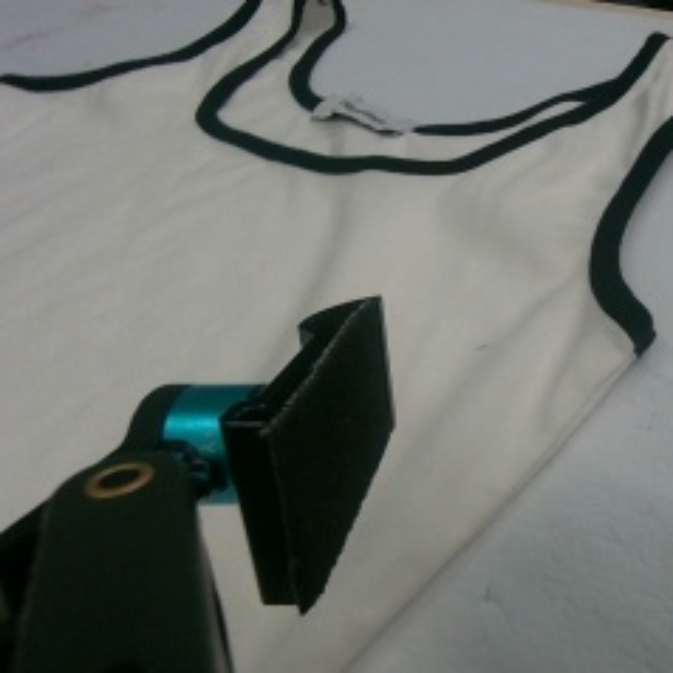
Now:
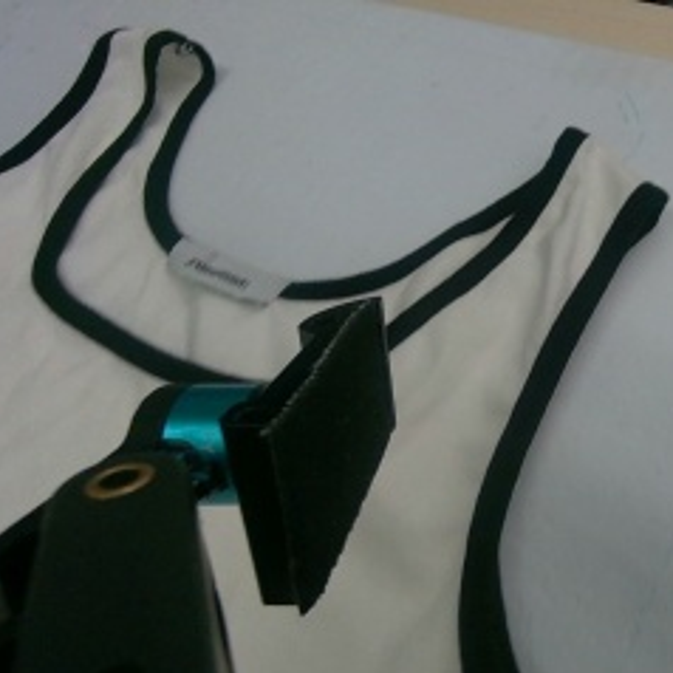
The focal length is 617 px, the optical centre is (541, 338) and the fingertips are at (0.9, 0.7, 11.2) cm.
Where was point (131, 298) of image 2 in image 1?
[282, 133]
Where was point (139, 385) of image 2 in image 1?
[294, 176]
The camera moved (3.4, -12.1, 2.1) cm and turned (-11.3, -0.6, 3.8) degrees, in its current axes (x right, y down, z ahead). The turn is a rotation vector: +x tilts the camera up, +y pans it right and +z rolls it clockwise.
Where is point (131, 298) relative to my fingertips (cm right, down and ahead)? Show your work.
Same point in image 1: (282, 133)
Lens distortion: small
With the camera's turn undone = (282, 133) rotated by (11.3, 0.6, -3.8) degrees = (249, 8)
Parallax in y = 8 - 298 = -290 px
Pixels from centre = 8 - 338 = -330 px
Depth = (focal length · move down - pixels from centre · move ahead) / parallax = (617 · (-12.1) - (-330) · 2.1) / (-290) = (-7465.7 - (-693)) / (-290) = -6772.7 / (-290) = 23.4 cm
Right of the camera ≈ -15.7 cm
Down from the camera ≈ -1.5 cm
Offset = (right, down, depth) - fingertips = (-15.7, -1.5, 23.4) - (0.9, 0.7, 11.2) = (-16.6, -2.2, 12.2) cm
Between the fingers? no
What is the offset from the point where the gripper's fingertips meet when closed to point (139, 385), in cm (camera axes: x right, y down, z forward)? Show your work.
Same point in image 1: (294, 176)
Lens distortion: small
With the camera's turn undone = (294, 176) rotated by (11.3, 0.6, -3.8) degrees = (269, 56)
Parallax in y = 56 - 385 = -329 px
Pixels from centre = 56 - 338 = -282 px
Depth = (focal length · move down - pixels from centre · move ahead) / parallax = (617 · (-12.1) - (-282) · 2.1) / (-329) = (-7465.7 - (-592.2)) / (-329) = -6873.5 / (-329) = 20.9 cm
Right of the camera ≈ -13.8 cm
Down from the camera ≈ 1.6 cm
Offset = (right, down, depth) - fingertips = (-13.8, 1.6, 20.9) - (0.9, 0.7, 11.2) = (-14.7, 0.9, 9.7) cm
Between the fingers? no
